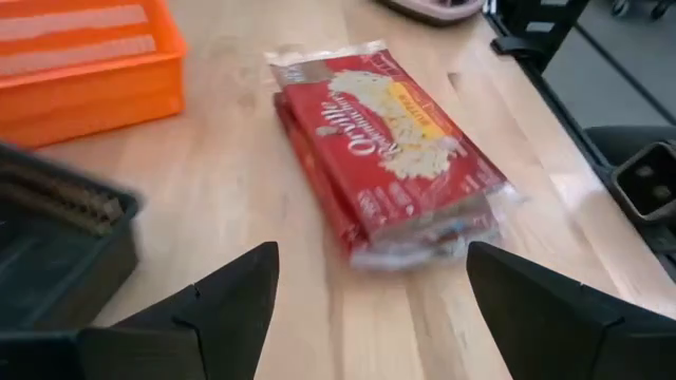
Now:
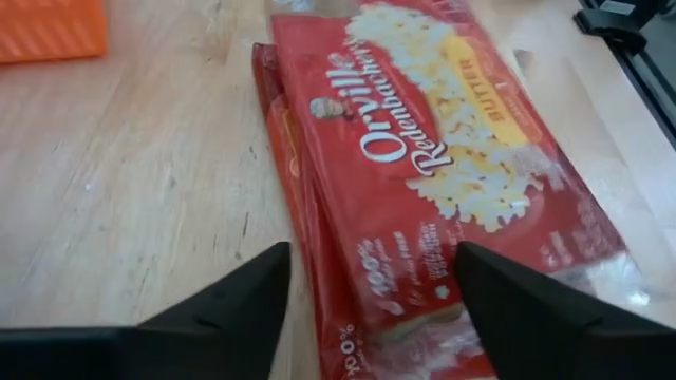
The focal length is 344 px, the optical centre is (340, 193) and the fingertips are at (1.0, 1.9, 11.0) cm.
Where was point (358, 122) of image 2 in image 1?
[345, 136]
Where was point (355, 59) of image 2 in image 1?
[337, 103]
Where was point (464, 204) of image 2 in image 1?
[411, 170]
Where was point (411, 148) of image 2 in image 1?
[378, 146]
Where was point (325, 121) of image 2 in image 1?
[326, 138]
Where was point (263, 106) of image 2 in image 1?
[287, 133]
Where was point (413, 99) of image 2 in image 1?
[375, 120]
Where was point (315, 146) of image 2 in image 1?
[322, 151]
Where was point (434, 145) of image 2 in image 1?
[391, 143]
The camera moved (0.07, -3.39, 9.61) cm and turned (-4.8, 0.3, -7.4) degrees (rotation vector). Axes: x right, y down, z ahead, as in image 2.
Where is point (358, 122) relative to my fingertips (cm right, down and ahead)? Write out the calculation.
Same point in image 1: (345, 136)
Lens distortion: small, but there's too little parallax to triangulate reliably
Depth by eye: about 12.5 cm
Right of the camera = (x - centre x) * depth / focal length = (358 - 340) * 12.5 / 344 = 0.7 cm
Down from the camera = (y - centre y) * depth / focal length = (122 - 193) * 12.5 / 344 = -2.6 cm
Offset = (right, down, depth) - fingertips = (0.7, -2.6, 12.5) - (1.0, 1.9, 11.0) = (-0.3, -4.5, 1.5) cm
Would closing now pinch that exact spot? no
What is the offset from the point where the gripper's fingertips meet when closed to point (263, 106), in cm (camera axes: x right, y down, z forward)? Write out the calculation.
Same point in image 1: (287, 133)
Lens distortion: small
Corrected for the turn = (287, 133) rotated by (4.8, -0.3, 7.4) degrees = (294, 96)
Parallax in x = 294 - 263 = 31 px
Pixels from centre = 294 - 340 = -46 px
Depth = (focal length * move right - pixels from centre * move ahead) / parallax = (344 * 0.07 - (-46) * 9.61) / 31 = (24.08 - (-442.06)) / 31 = 466.14 / 31 = 15.0 cm
Right of the camera = (x - centre x) * depth / focal length = (263 - 340) * 15.0 / 344 = -3.4 cm
Down from the camera = (y - centre y) * depth / focal length = (106 - 193) * 15.0 / 344 = -3.8 cm
Offset = (right, down, depth) - fingertips = (-3.4, -3.8, 15.0) - (1.0, 1.9, 11.0) = (-4.4, -5.7, 4.0) cm
Would closing now pinch that exact spot? no
